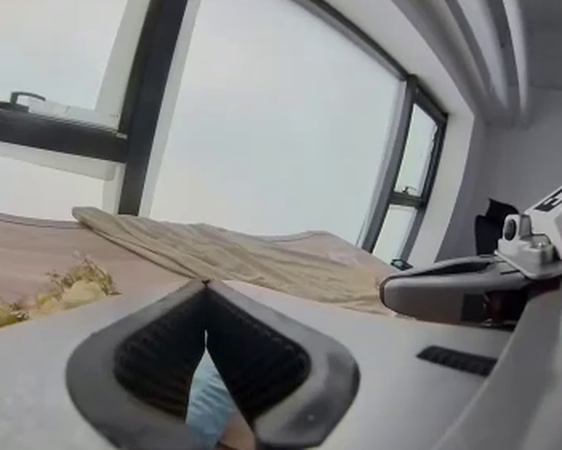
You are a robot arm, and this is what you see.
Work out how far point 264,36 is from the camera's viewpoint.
86.2 cm

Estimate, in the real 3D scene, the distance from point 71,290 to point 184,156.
78.0 cm

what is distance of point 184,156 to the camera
86.5 cm

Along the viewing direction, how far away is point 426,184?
243.1 cm

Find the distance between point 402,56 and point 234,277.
170.6 cm

